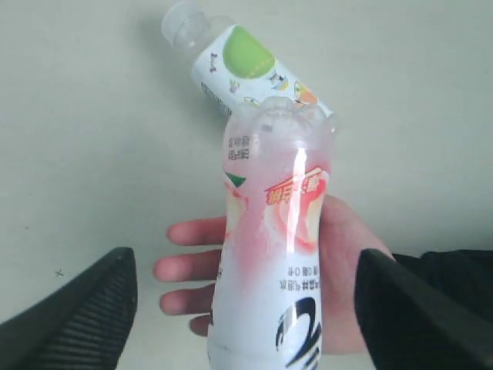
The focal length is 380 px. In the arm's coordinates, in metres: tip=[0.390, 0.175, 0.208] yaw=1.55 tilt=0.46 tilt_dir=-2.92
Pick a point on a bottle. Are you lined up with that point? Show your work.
Bottle: at (233, 68)
Going straight down, the gripper lands at: (269, 227)
Offset right in the image ≈ -0.030 m
Offset up in the image ≈ 0.133 m
Image right, in the arm's axes = (cos(yaw), sin(yaw)) = (cos(1.55), sin(1.55)) = (0.021, 1.000)
Image up, in the arm's axes = (-sin(yaw), cos(yaw)) = (-1.000, 0.021)
Move = offset right × image right + offset up × image up = -0.030 × (0.021, 1.000) + 0.133 × (-1.000, 0.021) = (-0.134, -0.027) m
New position = tip + move = (0.390, 0.175) + (-0.134, -0.027) = (0.256, 0.148) m
Distance to move = √((-0.134)² + (-0.027)²) = 0.137 m
Lined up (within 0.02 m)? 0.137 ≥ 0.02, so no
